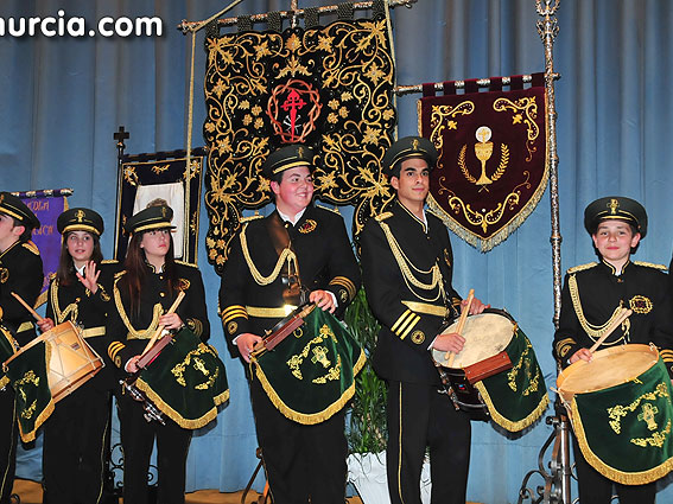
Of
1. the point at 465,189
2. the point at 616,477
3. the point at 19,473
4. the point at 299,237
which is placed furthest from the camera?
the point at 19,473

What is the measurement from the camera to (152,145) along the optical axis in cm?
578

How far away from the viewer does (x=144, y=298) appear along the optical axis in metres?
3.97

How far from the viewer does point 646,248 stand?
15.0 feet

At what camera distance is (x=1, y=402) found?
4541mm

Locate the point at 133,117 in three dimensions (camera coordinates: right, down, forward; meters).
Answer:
(-1.55, -1.02, 5.82)

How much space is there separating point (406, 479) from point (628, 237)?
1.53 metres

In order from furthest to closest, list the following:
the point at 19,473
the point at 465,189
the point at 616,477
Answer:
1. the point at 19,473
2. the point at 465,189
3. the point at 616,477

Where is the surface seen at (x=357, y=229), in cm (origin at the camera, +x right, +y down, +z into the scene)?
(13, -14, 479)

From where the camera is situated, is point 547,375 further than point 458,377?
Yes

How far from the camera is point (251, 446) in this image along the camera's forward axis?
17.3 ft

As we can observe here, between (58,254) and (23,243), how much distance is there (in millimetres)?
945

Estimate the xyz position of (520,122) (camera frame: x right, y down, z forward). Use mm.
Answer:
(1093, -768, 4516)

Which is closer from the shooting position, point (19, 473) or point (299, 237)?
point (299, 237)

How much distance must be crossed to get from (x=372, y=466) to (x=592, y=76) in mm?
2711

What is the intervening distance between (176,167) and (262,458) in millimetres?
2635

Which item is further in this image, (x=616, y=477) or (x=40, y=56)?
(x=40, y=56)

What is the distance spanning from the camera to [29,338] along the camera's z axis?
460cm

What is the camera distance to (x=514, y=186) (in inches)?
177

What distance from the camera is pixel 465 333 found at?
10.6ft

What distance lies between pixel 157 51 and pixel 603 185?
3344 millimetres

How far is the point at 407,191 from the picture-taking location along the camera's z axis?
142 inches

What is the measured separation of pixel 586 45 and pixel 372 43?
1.33 metres
